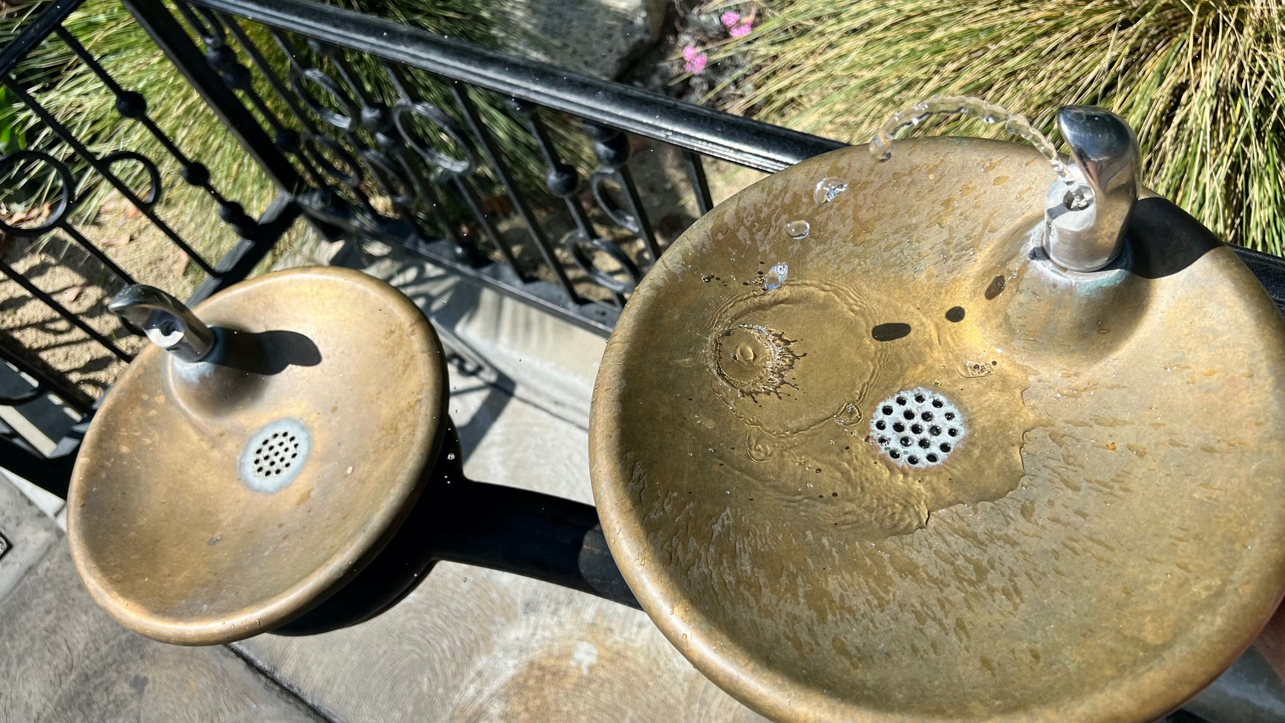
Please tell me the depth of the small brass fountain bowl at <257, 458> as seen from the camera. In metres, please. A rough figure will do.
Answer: roughly 0.73 metres
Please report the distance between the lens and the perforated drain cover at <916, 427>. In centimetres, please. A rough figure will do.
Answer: roughly 56 centimetres
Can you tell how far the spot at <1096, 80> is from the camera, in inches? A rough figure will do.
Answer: roughly 39 inches
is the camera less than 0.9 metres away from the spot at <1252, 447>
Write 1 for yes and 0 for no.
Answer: 1
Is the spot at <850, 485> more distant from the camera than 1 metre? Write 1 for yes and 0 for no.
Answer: 0
